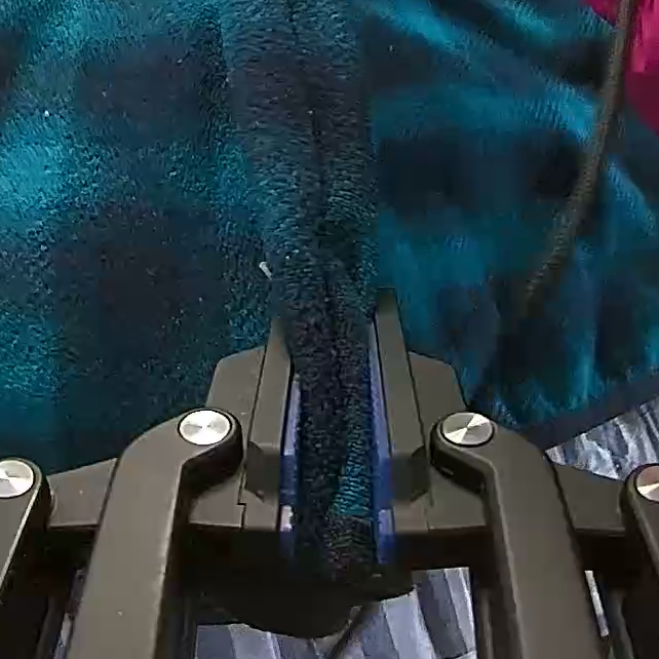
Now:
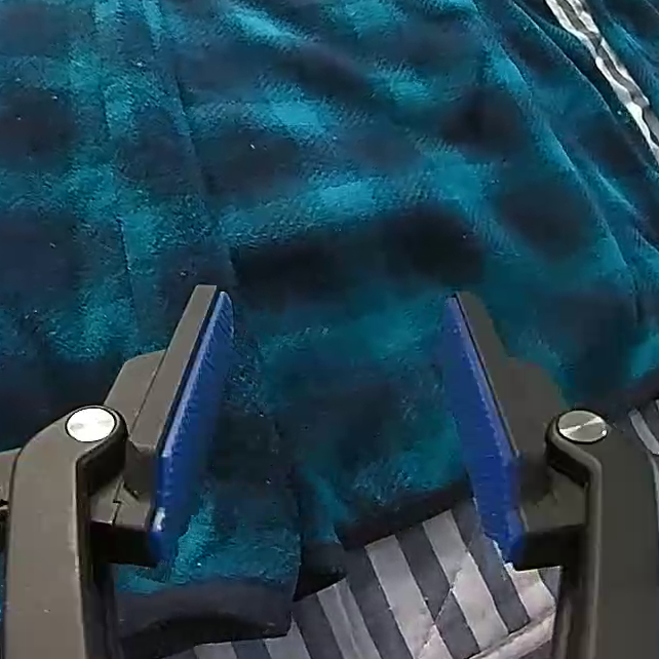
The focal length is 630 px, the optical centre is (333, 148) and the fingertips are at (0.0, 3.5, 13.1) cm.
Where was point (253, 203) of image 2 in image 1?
[395, 100]
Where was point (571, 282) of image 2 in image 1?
out of view
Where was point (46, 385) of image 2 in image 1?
[159, 238]
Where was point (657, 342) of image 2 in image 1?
out of view
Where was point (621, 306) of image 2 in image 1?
out of view
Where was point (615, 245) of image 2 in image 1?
out of view
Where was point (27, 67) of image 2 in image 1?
out of view
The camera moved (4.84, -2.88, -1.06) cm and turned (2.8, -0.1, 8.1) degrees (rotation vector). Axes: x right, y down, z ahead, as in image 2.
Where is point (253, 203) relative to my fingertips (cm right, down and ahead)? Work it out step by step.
Same point in image 1: (395, 100)
Lens distortion: small
Corrected for the turn = (395, 100) rotated by (-2.8, 0.1, -8.1) degrees = (391, 122)
Shift in x = 391 - 253 = 138 px
Pixels from centre = 391 - 333 = 58 px
Depth = (focal length × move right - pixels from centre × move ahead) / shift = (630 × 4.84 - 58 × (-1.06)) / 138 = (3049.2 - (-61.48)) / 138 = 3110.68 / 138 = 22.5 cm
Right of the camera = (x - centre x) × depth / focal length = (253 - 333) × 22.5 / 630 = -2.9 cm
Down from the camera = (y - centre y) × depth / focal length = (203 - 148) × 22.5 / 630 = 2.0 cm
Offset = (right, down, depth) - fingertips = (-2.9, 2.0, 22.5) - (0.0, 3.5, 13.1) = (-2.9, -1.5, 9.4) cm
Between the fingers? no
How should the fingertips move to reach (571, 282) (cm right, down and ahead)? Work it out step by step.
Same point in image 1: out of view, so can't triangulate
Depth ≈ 23.6 cm
Right of the camera ≈ 9.6 cm
Down from the camera ≈ 5.4 cm
Offset = (right, down, depth) - fingertips = (9.6, 5.4, 23.6) - (0.0, 3.5, 13.1) = (9.6, 1.9, 10.5) cm
Between the fingers? no
